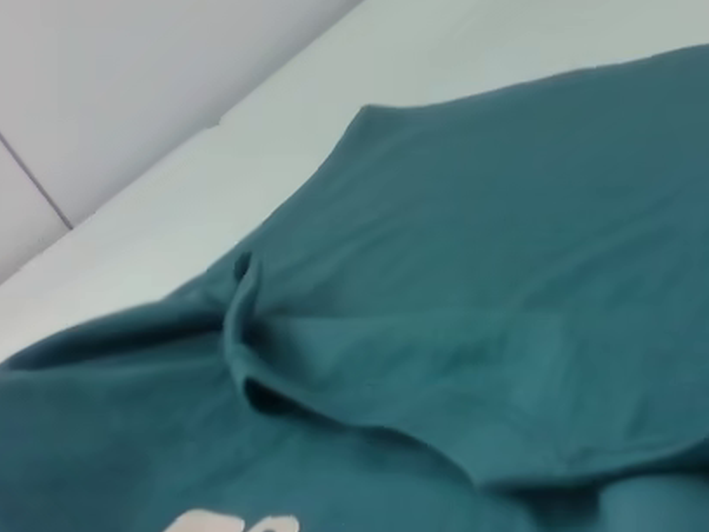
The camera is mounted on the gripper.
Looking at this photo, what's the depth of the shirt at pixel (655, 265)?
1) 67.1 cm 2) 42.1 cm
2
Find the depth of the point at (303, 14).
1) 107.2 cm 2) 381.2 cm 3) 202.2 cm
1
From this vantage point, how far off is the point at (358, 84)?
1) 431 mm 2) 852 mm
2
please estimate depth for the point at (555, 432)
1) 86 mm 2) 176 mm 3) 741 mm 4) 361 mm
4
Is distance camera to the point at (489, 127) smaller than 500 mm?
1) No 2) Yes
1
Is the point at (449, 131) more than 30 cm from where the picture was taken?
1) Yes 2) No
1
